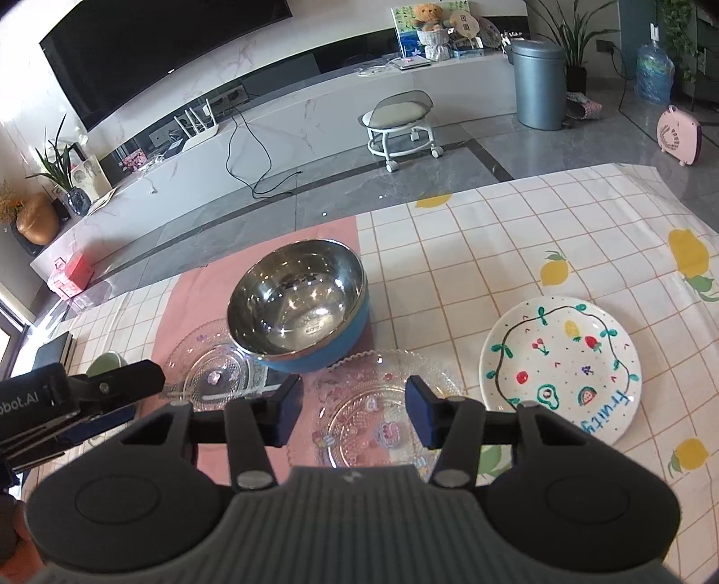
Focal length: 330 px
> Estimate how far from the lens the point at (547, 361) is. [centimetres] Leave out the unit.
23.9
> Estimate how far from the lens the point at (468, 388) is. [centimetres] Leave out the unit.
25.3
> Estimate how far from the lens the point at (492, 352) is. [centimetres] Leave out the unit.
25.4
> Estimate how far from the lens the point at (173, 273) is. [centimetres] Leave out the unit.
123.1
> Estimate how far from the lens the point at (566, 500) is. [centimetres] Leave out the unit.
4.3
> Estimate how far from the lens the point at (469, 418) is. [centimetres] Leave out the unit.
8.0
